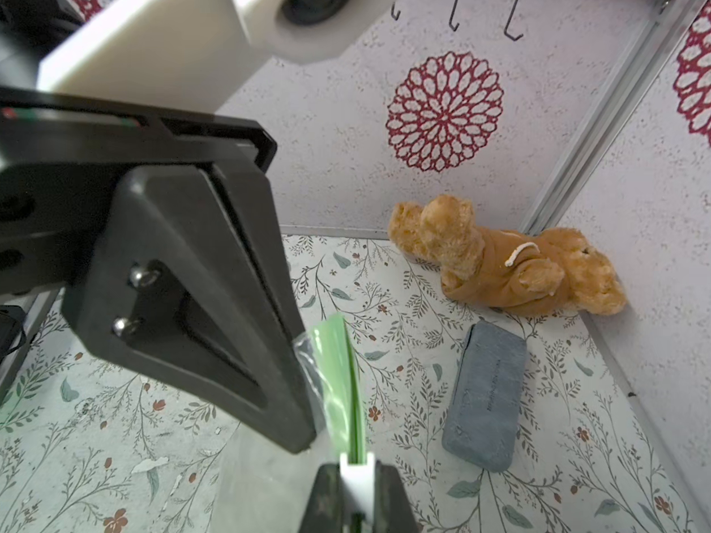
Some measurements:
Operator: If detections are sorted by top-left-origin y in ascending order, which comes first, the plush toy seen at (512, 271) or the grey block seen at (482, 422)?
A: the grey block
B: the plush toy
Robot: B
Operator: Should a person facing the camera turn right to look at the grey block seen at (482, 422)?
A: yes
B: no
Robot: B
